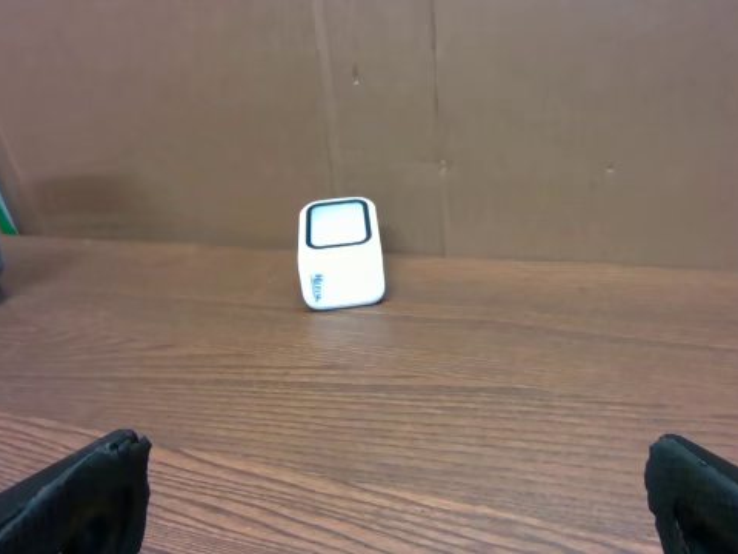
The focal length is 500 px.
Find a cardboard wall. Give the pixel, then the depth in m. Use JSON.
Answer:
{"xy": [568, 125], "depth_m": 0.531}

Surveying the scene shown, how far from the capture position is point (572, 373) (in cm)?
40.2

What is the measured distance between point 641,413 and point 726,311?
0.641 feet

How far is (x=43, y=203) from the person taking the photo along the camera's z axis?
90.8 centimetres

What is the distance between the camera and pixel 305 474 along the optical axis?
341 mm

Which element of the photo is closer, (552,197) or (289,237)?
(552,197)

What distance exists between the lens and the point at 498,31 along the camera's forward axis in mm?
518

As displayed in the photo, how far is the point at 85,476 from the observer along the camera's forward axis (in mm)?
81

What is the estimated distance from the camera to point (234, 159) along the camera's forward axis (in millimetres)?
719

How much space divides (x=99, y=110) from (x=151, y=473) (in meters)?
0.617

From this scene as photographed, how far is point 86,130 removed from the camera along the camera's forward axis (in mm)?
799

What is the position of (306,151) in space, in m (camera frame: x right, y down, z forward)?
(-0.081, -0.166, 0.670)

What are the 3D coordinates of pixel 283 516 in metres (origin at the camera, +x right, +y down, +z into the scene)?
(-0.052, 0.148, 0.312)

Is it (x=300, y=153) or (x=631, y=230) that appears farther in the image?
(x=300, y=153)

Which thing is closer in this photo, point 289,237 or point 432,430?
point 432,430

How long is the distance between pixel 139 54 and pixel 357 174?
34.7 centimetres

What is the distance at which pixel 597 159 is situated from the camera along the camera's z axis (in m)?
0.535

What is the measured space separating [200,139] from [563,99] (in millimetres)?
492
